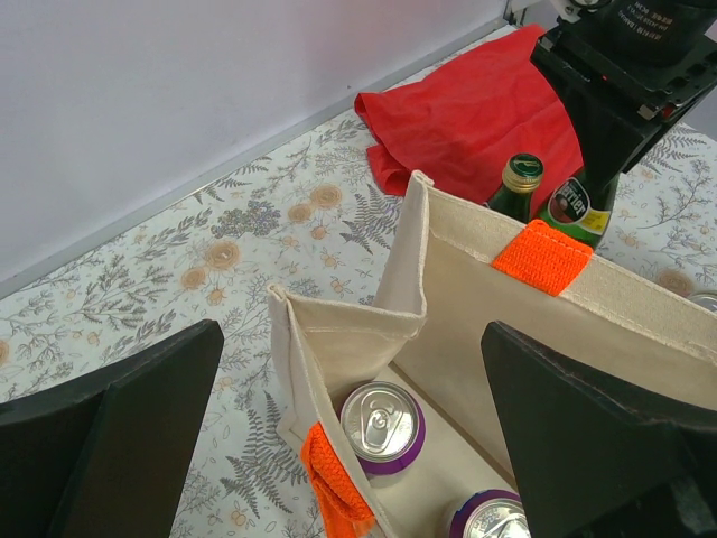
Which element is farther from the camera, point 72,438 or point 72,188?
point 72,188

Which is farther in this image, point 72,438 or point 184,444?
point 184,444

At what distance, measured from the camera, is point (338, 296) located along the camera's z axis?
48.2cm

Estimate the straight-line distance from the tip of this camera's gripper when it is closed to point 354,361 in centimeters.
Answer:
11.0

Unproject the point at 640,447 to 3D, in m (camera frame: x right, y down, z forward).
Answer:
(0.044, 0.027, 0.067)

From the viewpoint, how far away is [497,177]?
1.769 feet

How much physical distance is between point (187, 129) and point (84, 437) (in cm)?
52.7

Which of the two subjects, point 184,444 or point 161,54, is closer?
point 184,444

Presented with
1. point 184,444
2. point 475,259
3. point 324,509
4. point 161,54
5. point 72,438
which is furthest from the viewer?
point 161,54

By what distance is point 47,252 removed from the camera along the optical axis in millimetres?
522

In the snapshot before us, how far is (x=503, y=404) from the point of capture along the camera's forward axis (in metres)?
0.129

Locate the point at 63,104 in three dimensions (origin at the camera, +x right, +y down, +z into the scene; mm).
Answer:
(-294, -169, 425)

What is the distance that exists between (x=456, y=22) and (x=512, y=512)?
721mm

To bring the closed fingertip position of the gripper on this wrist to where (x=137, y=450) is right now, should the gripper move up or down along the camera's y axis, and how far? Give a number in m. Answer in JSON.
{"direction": "down", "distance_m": 0.019}

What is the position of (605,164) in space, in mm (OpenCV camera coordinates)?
(188, -86, 331)

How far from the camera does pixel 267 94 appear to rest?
57.1 cm

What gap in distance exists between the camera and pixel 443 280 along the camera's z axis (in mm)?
270

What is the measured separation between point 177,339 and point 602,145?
327 mm

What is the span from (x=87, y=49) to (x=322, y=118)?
30.4 centimetres

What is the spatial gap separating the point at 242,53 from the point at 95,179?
22.6 centimetres

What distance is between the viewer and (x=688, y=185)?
0.548 m

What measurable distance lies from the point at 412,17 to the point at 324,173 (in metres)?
0.285

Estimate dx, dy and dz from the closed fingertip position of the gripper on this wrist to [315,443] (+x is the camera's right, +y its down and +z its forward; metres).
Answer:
(-0.013, 0.043, 0.009)

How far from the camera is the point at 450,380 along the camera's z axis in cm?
37.4

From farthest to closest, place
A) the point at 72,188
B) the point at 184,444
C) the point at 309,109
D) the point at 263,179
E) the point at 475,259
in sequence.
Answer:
the point at 309,109 > the point at 263,179 > the point at 72,188 > the point at 475,259 > the point at 184,444

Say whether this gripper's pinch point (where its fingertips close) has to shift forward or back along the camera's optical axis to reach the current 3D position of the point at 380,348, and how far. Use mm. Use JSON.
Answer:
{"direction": "forward", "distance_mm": 87}

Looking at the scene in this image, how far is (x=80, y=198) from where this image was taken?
0.504m
